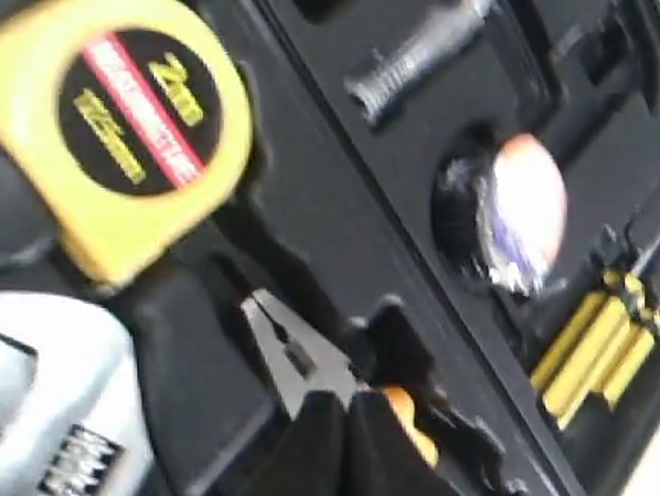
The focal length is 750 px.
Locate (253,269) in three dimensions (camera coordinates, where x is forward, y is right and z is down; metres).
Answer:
(0.202, -0.021, 0.006)

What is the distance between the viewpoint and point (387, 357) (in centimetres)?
22.4

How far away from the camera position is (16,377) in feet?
0.499

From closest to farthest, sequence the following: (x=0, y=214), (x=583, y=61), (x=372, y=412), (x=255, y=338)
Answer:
1. (x=372, y=412)
2. (x=0, y=214)
3. (x=255, y=338)
4. (x=583, y=61)

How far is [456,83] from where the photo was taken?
0.240 meters

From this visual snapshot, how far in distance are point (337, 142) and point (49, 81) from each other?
7.8 cm

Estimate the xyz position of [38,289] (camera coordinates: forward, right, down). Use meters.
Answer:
(0.161, -0.062, 0.009)

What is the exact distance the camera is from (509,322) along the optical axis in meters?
0.272

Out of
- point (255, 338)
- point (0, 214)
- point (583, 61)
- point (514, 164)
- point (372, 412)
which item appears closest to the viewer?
point (372, 412)

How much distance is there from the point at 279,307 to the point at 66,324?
5.9 centimetres

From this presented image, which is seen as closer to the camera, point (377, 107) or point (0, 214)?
point (0, 214)

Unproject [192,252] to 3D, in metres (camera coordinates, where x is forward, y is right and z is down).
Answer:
(0.191, -0.035, 0.001)

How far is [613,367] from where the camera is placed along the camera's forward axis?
0.992 ft

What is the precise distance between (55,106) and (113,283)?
0.039 meters

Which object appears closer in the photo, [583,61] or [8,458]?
[8,458]

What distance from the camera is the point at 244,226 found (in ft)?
0.629

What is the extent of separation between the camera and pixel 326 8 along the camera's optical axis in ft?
0.698

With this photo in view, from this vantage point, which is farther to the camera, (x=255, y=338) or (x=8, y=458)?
(x=255, y=338)

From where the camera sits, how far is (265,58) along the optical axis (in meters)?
0.191

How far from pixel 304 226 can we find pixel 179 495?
0.236 feet

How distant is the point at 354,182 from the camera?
207 millimetres

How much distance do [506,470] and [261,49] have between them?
150mm
